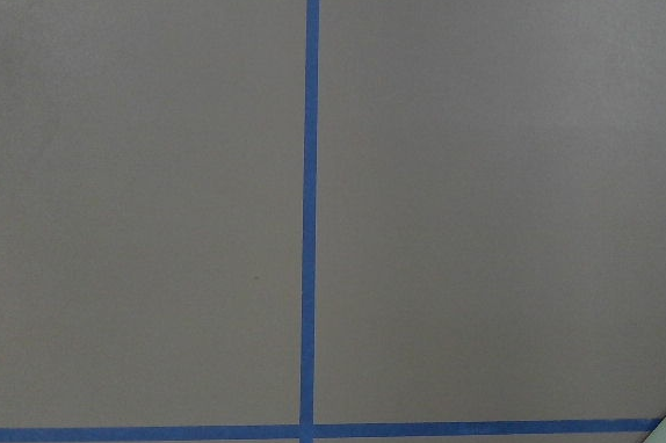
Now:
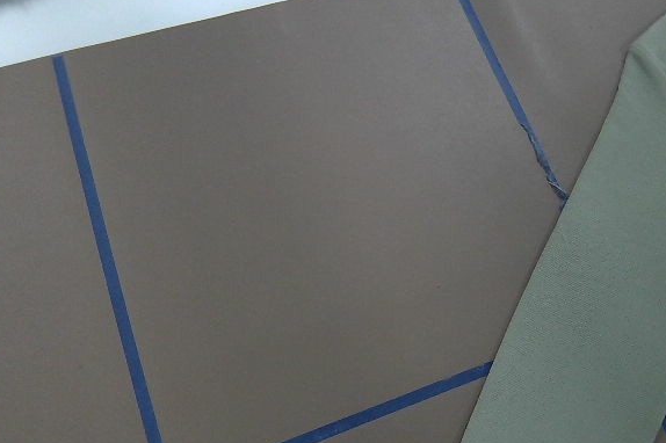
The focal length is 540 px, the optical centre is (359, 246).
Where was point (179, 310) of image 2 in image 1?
[365, 255]
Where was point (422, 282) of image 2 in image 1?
[616, 313]
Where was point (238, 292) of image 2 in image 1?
[427, 257]
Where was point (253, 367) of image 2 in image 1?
[421, 338]
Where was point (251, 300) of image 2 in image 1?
[438, 270]
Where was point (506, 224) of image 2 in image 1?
out of view
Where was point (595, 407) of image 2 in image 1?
out of view
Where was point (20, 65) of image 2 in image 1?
out of view
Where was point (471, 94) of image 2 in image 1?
out of view
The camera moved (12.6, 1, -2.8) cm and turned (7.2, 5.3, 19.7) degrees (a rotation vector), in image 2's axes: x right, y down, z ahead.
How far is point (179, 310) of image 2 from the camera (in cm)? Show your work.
In image 1: (365, 255)
Lens distortion: small
Without the rotation = (365, 255) rotated by (-7.2, -5.3, -19.7) degrees = (330, 328)
Parallax in x = 330 - 179 = 151 px
Pixels from centre = 330 - 359 = -29 px
Depth = (focal length * move right - pixels from centre * move ahead) / parallax = (540 * 12.6 - (-29) * (-2.8)) / 151 = (6804 - 81.2) / 151 = 6722.8 / 151 = 44.5 cm
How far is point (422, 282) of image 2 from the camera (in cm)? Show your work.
In image 1: (616, 313)
Lens distortion: small
Without the rotation = (616, 313) rotated by (-7.2, -5.3, -19.7) degrees = (579, 297)
Parallax in x = 579 - 422 = 157 px
Pixels from centre = 579 - 359 = 220 px
Depth = (focal length * move right - pixels from centre * move ahead) / parallax = (540 * 12.6 - 220 * (-2.8)) / 157 = (6804 - (-616)) / 157 = 7420 / 157 = 47.3 cm
